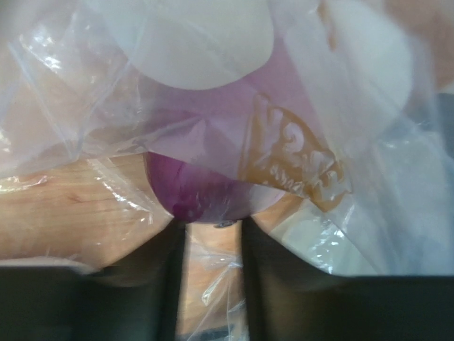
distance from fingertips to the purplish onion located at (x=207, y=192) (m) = 0.03
